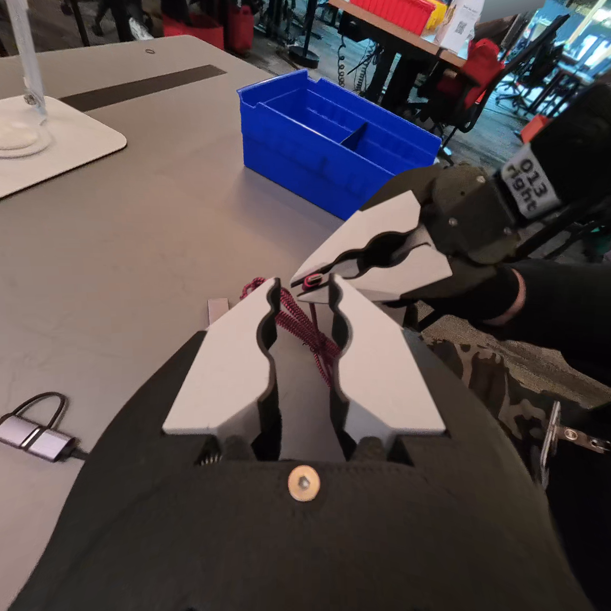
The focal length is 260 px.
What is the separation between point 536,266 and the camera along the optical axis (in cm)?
26.6

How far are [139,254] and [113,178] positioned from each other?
140 millimetres

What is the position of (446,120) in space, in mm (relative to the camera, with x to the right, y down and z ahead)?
(1070, -1406, 1947)

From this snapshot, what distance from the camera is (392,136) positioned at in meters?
0.472

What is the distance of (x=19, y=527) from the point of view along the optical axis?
16.1 cm

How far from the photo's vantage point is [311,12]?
2.850 meters

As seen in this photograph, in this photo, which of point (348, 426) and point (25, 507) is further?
point (25, 507)

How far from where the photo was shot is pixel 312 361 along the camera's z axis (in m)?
0.273

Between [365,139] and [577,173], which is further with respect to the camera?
[365,139]

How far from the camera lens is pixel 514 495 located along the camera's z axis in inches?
2.00

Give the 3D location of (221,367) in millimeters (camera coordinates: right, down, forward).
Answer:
(-26, 19, 79)

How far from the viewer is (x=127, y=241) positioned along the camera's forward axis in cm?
29.4

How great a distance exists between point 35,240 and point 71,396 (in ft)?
0.588

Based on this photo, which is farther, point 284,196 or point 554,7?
point 554,7

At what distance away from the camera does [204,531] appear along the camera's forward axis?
4.3 cm

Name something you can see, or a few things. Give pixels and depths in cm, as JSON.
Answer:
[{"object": "table", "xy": [115, 248], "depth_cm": 28.5}]

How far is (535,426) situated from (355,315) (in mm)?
365

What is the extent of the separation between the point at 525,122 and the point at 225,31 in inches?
196.41
